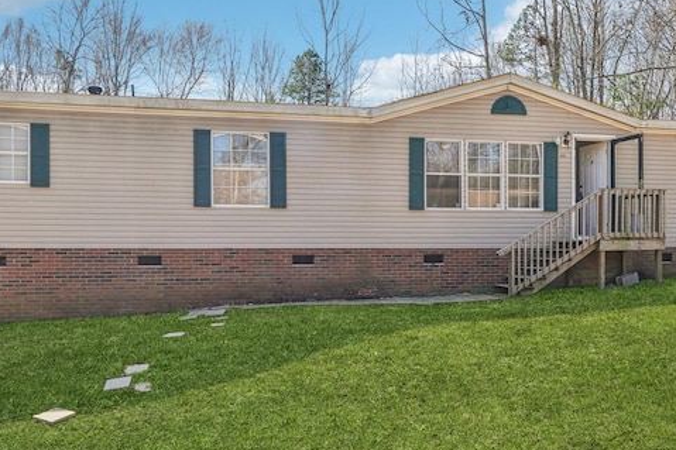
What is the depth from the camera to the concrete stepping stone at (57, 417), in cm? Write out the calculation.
Edges: (35, 420), (75, 411)
Real size across the line of sight ~ 34.7 cm
Apparent size = sqrt((75 - 35)**2 + (420 - 411)**2) = 41 px
Focal length ~ 600 px
Depth = focal length * real size / apparent size = 600 * 34.7 / 41 = 507.8 cm
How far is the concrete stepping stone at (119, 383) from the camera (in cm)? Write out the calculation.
Edges: (104, 385), (131, 381)
Real size across the line of sight ~ 27.4 cm
Apparent size = sqrt((131 - 104)**2 + (385 - 381)**2) = 27 px
Depth = focal length * real size / apparent size = 600 * 27.4 / 27 = 608.9 cm
